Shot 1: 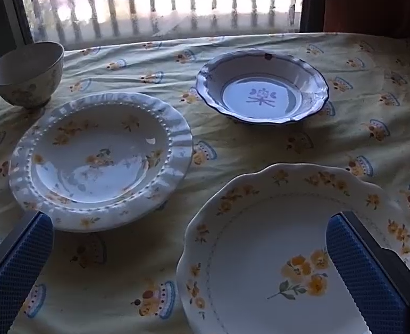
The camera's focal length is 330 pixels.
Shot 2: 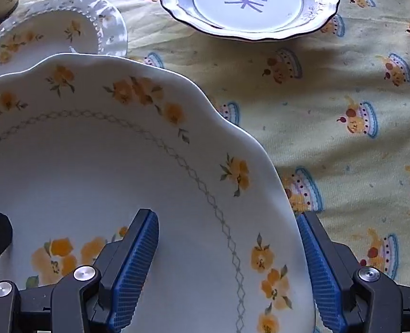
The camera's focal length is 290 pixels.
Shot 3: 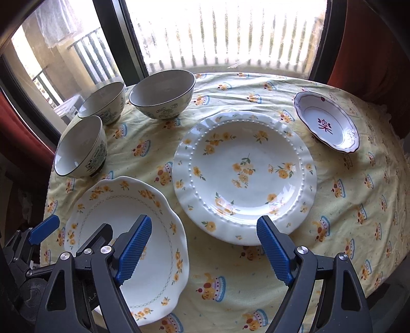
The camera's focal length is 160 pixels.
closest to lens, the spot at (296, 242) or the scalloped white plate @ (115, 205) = spot at (296, 242)
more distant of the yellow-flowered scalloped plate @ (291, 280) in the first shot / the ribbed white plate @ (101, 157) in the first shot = ribbed white plate
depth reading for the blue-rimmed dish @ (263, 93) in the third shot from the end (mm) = 443
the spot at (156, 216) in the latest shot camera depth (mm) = 198
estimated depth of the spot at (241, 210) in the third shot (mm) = 196
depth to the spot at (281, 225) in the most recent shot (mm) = 164
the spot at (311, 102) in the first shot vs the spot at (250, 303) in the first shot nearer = spot at (250, 303) in the first shot
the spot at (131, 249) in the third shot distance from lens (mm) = 77
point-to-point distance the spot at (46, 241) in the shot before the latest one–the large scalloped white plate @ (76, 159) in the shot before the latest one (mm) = 44
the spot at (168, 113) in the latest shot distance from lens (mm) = 247
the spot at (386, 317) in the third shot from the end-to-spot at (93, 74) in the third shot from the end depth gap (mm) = 430
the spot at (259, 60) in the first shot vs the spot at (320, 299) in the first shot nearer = spot at (320, 299) in the first shot
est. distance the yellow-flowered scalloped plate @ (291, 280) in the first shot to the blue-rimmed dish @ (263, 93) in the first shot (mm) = 268
